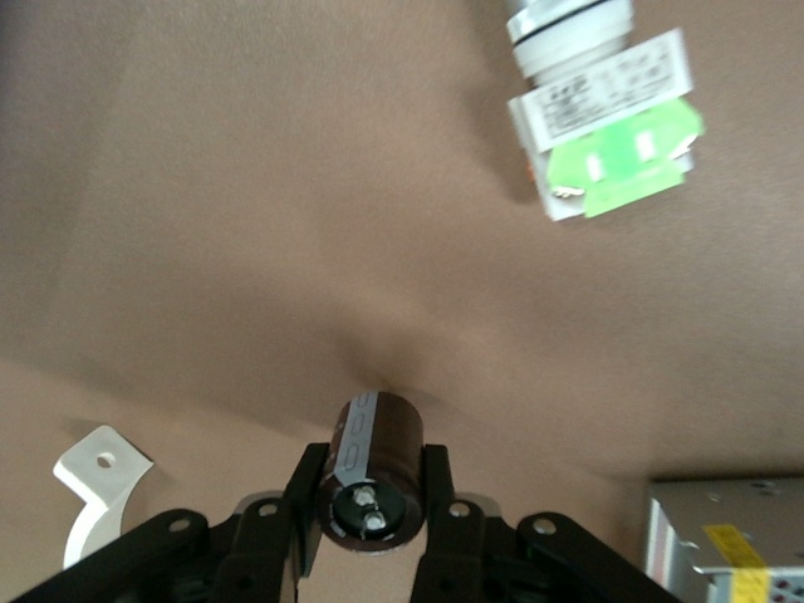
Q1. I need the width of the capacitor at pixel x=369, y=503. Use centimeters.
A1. 2.7 cm

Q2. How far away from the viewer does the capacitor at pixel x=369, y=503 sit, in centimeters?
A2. 13.1 cm

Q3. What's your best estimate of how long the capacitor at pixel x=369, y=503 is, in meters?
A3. 0.048 m

